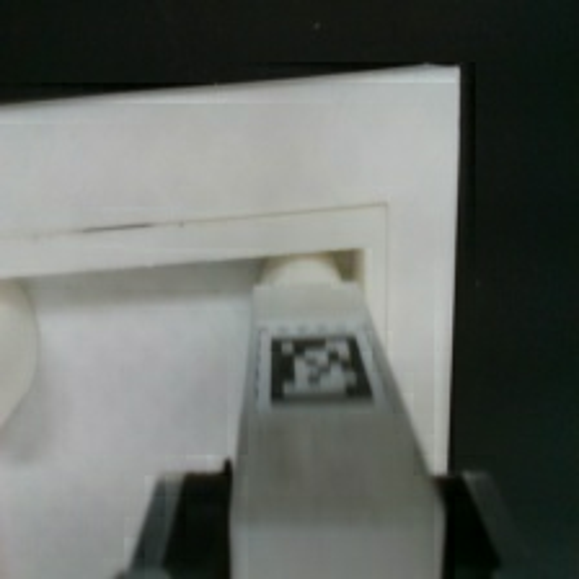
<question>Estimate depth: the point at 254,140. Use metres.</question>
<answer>about 0.119 metres</answer>
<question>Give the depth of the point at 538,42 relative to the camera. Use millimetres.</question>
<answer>about 140 millimetres</answer>
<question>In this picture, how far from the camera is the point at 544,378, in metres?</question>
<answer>about 0.161 metres</answer>
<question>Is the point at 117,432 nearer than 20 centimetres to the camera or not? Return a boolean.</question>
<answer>true</answer>
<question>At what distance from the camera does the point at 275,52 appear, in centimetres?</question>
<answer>about 13.9 centimetres</answer>
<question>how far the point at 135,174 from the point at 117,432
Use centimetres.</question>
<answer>about 7.0 centimetres</answer>
